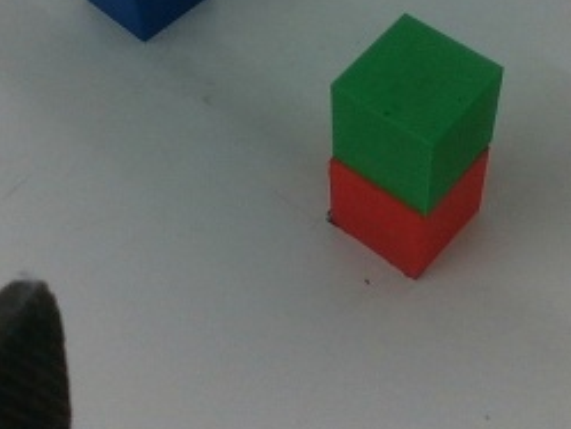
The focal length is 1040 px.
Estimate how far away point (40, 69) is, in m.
0.55
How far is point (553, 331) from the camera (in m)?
0.45
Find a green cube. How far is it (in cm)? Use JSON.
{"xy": [413, 95], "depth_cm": 40.0}
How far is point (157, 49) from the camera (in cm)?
55.6
